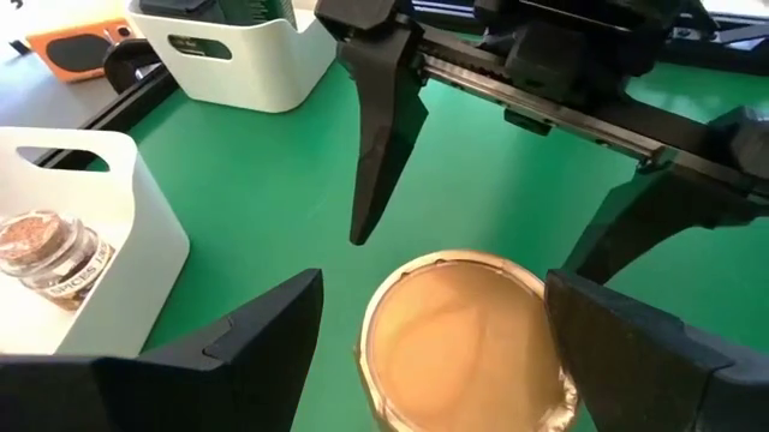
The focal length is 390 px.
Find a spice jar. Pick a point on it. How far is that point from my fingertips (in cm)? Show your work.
Where the fingertips would meet: at (424, 288), depth ≈ 11.0 cm
Spice jar: at (54, 252), depth ≈ 19.5 cm
Forward = object depth − fingertip depth = 19.5 − 11.0 = 8.5 cm
Right of the fingertips ≈ -17.9 cm
Down from the fingertips ≈ -0.3 cm
Straight-line distance = √(forward² + right² + down²) = √(8.5² + (-17.9)² + (-0.3)²) = 19.8 cm
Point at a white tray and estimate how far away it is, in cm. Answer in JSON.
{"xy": [145, 234], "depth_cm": 20.8}
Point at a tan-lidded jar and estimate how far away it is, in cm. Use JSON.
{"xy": [463, 373], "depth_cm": 10.6}
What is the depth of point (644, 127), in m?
0.14
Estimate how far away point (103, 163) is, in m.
0.31
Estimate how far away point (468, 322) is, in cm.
11.3
